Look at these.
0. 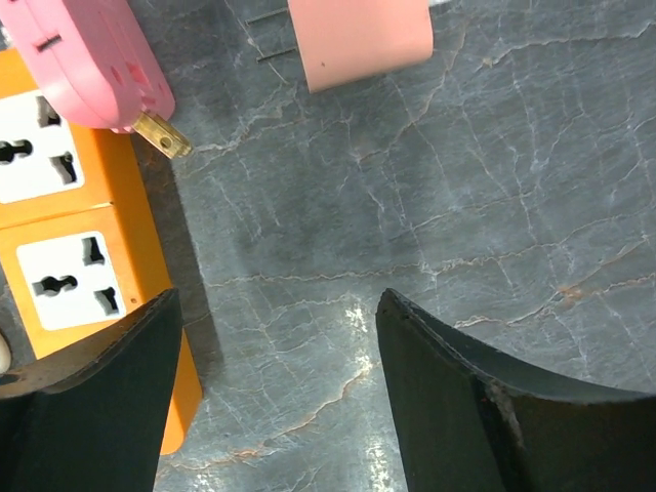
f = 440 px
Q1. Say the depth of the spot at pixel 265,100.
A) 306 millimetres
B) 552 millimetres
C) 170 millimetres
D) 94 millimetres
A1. C)

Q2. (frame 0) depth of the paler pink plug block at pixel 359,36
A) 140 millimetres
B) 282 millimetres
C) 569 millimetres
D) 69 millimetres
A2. A)

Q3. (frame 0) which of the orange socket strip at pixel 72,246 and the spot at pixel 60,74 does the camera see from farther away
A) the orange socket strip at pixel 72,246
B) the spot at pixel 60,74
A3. A)

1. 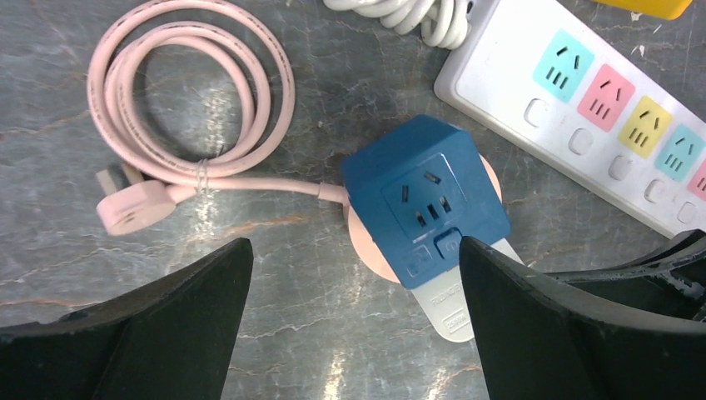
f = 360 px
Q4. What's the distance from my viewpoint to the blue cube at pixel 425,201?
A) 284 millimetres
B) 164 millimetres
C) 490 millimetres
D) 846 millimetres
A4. B)

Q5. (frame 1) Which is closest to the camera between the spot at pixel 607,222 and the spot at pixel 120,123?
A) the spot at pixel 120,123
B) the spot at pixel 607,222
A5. A)

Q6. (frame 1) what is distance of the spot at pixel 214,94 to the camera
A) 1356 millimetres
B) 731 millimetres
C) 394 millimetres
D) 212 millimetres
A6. D)

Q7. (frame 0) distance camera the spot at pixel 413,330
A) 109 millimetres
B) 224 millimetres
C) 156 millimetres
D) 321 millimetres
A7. A)

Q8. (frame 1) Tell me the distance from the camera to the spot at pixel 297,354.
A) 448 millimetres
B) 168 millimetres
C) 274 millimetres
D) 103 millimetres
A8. C)

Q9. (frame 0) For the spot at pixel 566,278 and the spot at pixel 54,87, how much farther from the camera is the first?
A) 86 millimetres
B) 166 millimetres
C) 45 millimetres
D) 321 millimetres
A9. A)

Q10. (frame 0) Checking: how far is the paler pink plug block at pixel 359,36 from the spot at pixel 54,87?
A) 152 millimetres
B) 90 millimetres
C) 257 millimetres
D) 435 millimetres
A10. B)

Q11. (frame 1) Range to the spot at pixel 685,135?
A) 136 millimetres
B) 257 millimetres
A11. B)

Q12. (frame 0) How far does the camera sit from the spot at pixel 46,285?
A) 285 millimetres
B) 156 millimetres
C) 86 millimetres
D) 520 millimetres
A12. B)

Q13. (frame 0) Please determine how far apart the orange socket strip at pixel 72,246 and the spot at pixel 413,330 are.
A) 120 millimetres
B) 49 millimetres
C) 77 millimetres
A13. A)

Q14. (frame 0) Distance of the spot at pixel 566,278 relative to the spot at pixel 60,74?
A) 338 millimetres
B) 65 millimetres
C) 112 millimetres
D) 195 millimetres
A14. D)

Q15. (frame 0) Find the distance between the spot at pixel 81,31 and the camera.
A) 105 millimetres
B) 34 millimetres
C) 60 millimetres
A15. A)

